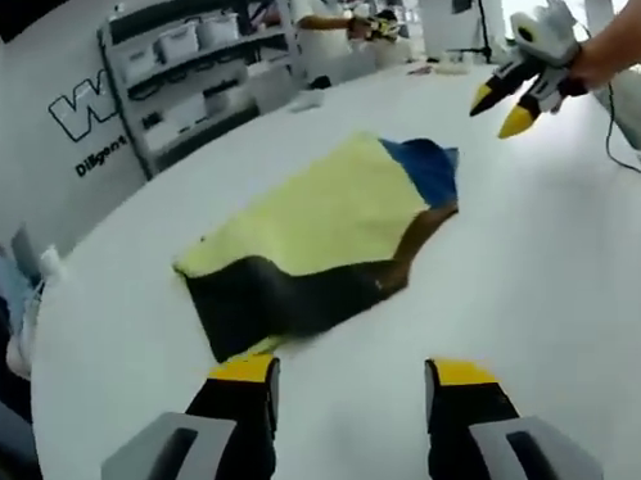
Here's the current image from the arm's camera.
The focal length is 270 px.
Input: What is the distance between the surface at <439, 155> and the surface at <577, 130>, measured point to point in centimetres?
Output: 40.9
Input: am i right that the surface at <334, 90> is further from camera than the surface at <465, 18>
Write 1 for yes and 0 for no.
Output: 0
Input: Pick the nearer of the surface at <180, 117> and the surface at <157, 385>.
Output: surface at <157, 385>
